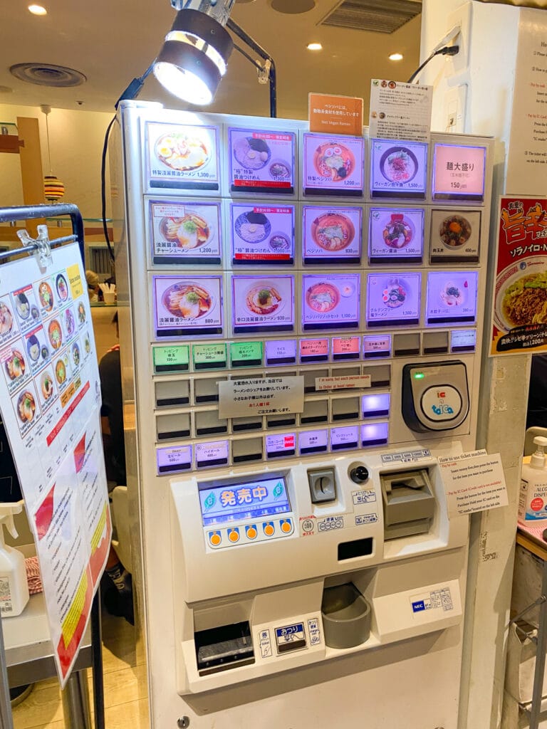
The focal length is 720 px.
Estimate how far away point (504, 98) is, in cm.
138.6
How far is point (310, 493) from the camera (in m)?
1.345
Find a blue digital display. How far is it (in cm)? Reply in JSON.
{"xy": [243, 500], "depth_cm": 131.8}
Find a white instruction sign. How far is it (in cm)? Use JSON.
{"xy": [261, 396], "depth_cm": 130.1}
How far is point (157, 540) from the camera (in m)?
1.293
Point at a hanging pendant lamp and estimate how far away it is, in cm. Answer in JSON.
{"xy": [51, 179], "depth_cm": 335.7}
